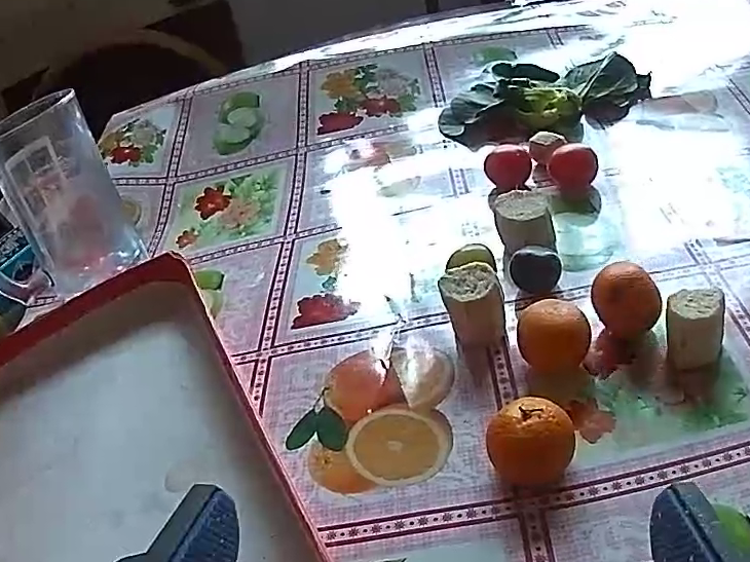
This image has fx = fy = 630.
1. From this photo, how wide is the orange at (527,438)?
The real width of the orange at (527,438) is roughly 0.03 metres.
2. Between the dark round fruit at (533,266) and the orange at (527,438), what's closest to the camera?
Comparing the dark round fruit at (533,266) with the orange at (527,438), the nearer to the camera is the orange.
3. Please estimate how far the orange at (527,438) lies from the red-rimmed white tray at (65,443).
Between the orange at (527,438) and the red-rimmed white tray at (65,443), the distance is 0.26 metres.
